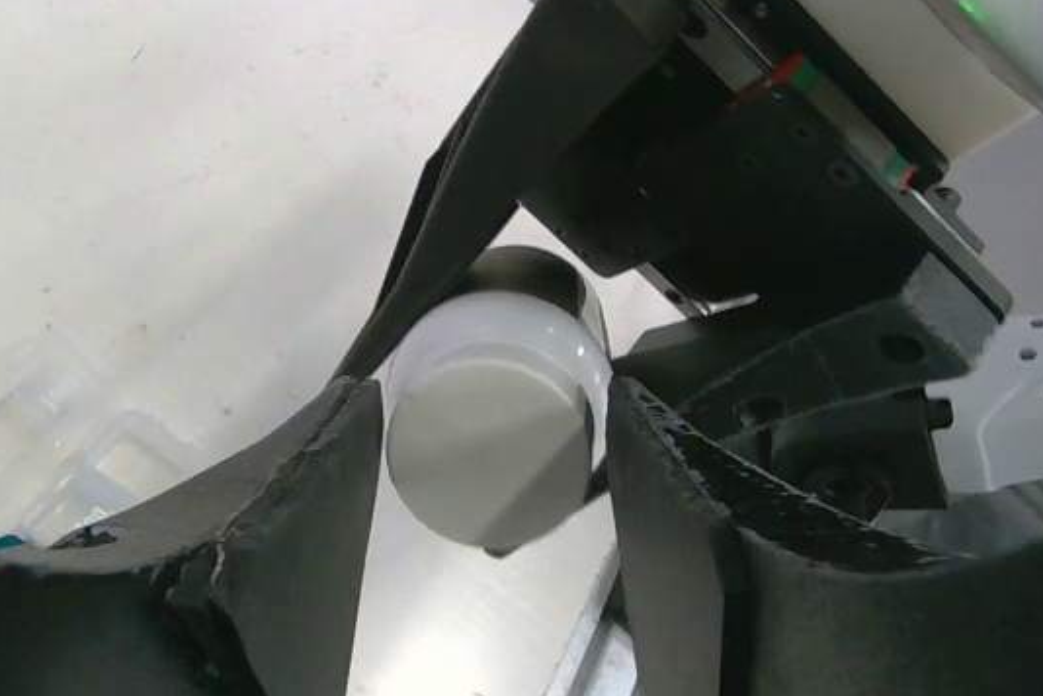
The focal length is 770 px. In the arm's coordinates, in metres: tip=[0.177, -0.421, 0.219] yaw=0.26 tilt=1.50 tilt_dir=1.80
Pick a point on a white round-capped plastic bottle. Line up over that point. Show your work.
White round-capped plastic bottle: pixel (497, 382)
Spot straight below the gripper: (491, 393)
Gap right in the image ≈ -0.006 m
Gap up in the image ≈ -0.006 m
Image right, in the arm's axes = (cos(yaw), sin(yaw)) = (cos(0.26), sin(0.26)) = (0.966, 0.257)
Image up, in the arm's axes = (-sin(yaw), cos(yaw)) = (-0.257, 0.966)
Move = gap right × image right + gap up × image up = -0.006 × (0.966, 0.257) + (-0.006) × (-0.257, 0.966) = (-0.004, -0.007) m
Goal = tip + move = (0.177, -0.421) + (-0.004, -0.007) = (0.173, -0.428) m
Distance to move = √((-0.004)² + (-0.007)²) = 0.008 m
Lined up already (within 0.02 m)? 0.008 < 0.02, so yes
